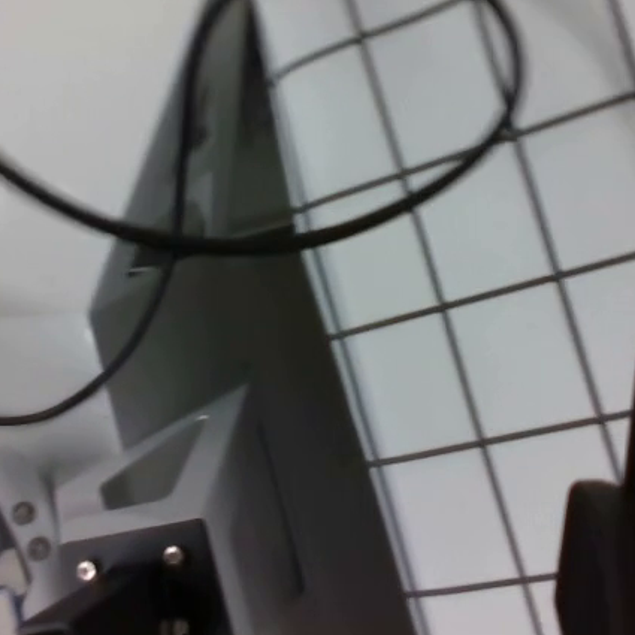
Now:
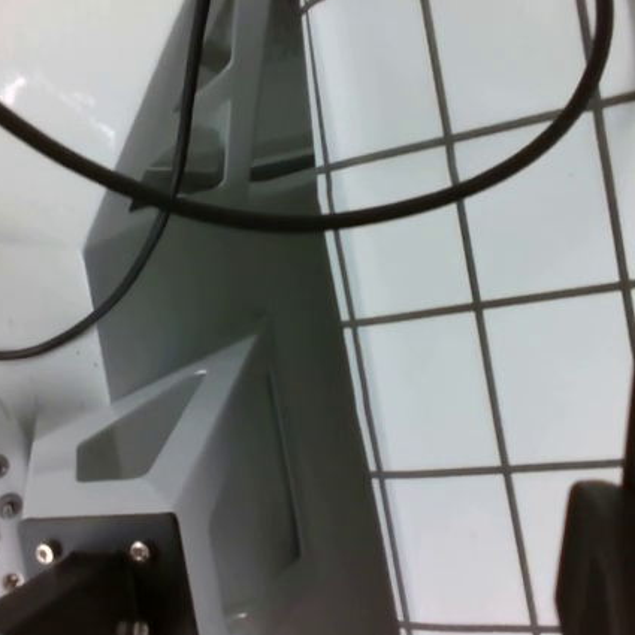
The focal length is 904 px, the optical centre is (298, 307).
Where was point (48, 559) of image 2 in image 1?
[90, 575]
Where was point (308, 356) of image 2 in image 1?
[295, 400]
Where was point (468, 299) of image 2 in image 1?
[434, 302]
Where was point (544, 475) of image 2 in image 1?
[516, 443]
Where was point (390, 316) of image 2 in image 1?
[371, 324]
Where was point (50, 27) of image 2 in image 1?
[56, 117]
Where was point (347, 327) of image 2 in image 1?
[334, 340]
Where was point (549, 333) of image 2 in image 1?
[503, 323]
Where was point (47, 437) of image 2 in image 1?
[68, 484]
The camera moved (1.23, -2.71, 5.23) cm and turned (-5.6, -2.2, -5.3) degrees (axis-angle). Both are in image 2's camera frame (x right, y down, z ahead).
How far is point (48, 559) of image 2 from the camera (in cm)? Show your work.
Same point in image 1: (90, 575)
Lens distortion: small
Corrected for the turn = (90, 575) rotated by (5.6, 2.2, 5.3) degrees = (111, 462)
Parallax in y = 462 - 559 = -97 px
Pixels from centre = 462 - 307 = 155 px
Depth = (focal length * move down - pixels from centre * move ahead) / parallax = (904 * (-2.71) - 155 * 5.23) / (-97) = (-2449.84 - 810.65) / (-97) = -3260.49 / (-97) = 33.6 cm
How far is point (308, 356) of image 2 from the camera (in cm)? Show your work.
Same point in image 1: (295, 400)
Lens distortion: small
Corrected for the turn = (295, 400) rotated by (5.6, 2.2, 5.3) degrees = (325, 312)
Parallax in y = 312 - 356 = -44 px
Pixels from centre = 312 - 307 = 5 px
Depth = (focal length * move down - pixels from centre * move ahead) / parallax = (904 * (-2.71) - 5 * 5.23) / (-44) = (-2449.84 - 26.15) / (-44) = -2475.99 / (-44) = 56.3 cm
